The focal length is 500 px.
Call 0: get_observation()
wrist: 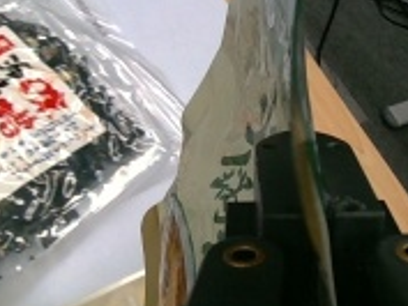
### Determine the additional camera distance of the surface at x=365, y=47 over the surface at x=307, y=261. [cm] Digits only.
154.7

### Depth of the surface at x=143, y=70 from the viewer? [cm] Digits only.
38.6

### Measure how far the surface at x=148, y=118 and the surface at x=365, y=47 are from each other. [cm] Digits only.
142.5

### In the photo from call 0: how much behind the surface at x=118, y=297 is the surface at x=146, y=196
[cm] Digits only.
7.9

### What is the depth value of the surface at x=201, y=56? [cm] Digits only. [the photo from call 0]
42.5

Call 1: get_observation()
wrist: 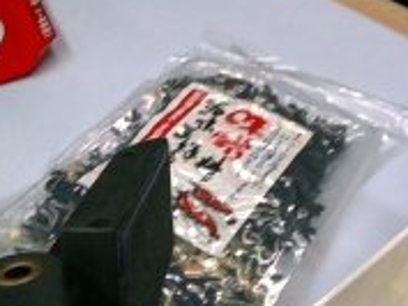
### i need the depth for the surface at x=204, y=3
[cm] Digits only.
50.0

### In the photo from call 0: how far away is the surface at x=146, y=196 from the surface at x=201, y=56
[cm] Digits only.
14.1

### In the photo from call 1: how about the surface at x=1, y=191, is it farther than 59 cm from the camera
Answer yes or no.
No.

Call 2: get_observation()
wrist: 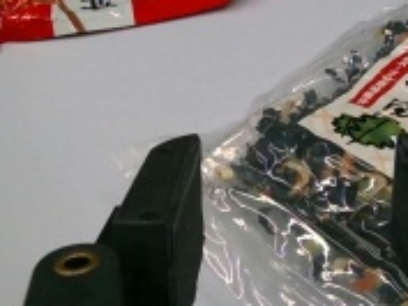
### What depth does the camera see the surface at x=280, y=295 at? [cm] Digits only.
20.3

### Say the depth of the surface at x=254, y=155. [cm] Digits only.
24.9

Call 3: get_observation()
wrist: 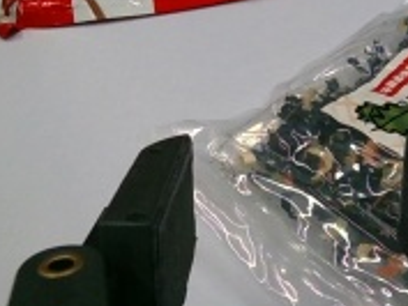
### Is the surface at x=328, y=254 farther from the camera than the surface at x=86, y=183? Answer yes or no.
No.

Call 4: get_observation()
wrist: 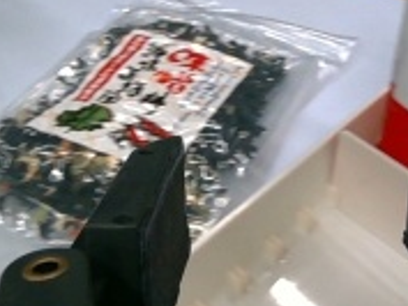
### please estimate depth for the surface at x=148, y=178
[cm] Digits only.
8.7

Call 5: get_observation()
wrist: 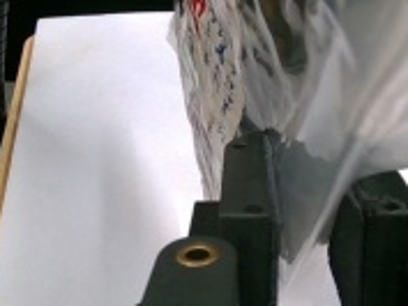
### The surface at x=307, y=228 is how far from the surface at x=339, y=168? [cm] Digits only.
1.4

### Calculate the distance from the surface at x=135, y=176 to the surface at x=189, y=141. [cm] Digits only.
5.2

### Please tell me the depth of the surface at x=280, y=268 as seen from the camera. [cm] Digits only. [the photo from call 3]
20.6

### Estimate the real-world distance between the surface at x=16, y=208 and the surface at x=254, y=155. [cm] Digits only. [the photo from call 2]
12.6

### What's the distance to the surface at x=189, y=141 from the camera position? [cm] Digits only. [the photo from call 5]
37.9

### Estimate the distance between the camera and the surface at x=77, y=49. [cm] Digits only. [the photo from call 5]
48.6

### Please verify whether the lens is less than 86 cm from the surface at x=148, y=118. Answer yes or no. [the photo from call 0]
Yes.

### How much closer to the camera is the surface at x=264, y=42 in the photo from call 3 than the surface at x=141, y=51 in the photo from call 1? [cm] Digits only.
11.2

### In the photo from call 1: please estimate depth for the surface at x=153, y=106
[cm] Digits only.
36.2

